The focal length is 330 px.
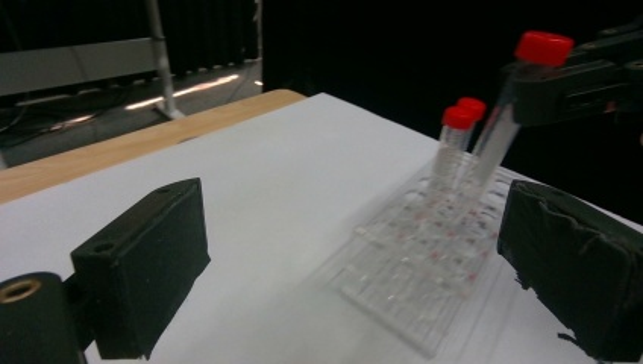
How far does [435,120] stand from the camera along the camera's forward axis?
937 millimetres

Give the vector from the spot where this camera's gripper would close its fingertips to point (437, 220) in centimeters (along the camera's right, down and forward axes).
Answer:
(7.2, 1.9, 11.9)

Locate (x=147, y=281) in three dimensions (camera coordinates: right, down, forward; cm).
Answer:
(-3.5, 2.0, 6.7)

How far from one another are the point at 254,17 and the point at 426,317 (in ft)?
8.307

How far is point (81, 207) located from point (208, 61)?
7.216 ft

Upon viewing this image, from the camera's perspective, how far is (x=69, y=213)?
29.6 cm

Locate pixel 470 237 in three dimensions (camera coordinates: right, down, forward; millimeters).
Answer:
(101, 37, 222)

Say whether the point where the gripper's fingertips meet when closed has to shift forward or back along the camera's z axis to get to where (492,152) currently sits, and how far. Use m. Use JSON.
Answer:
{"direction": "forward", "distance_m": 0.076}

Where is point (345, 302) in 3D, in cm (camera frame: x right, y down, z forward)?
(1.8, 9.2, 25.2)

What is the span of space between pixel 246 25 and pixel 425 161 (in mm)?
2293

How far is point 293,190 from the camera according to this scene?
356mm

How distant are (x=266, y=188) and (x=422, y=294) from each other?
0.616 ft

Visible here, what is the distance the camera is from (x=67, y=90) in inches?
69.40

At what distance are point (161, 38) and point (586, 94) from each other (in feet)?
5.657

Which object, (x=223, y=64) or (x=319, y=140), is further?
(x=223, y=64)

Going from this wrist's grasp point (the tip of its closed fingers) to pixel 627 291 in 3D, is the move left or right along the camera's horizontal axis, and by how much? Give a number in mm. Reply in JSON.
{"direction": "right", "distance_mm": 45}

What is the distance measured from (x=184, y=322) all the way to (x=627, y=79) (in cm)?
28.4

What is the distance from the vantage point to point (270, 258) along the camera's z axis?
27.8 cm

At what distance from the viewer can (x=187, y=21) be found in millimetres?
2016

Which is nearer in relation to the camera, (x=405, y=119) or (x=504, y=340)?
(x=504, y=340)

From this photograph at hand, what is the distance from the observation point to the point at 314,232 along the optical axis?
1.009 feet

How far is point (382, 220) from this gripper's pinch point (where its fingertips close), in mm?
119

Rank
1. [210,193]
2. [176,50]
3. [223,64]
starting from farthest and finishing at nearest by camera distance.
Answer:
[223,64] → [176,50] → [210,193]

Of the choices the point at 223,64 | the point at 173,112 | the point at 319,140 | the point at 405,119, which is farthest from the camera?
the point at 223,64

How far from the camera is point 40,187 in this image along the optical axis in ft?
1.142

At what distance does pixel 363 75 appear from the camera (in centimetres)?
115.0

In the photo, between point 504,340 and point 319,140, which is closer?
point 504,340
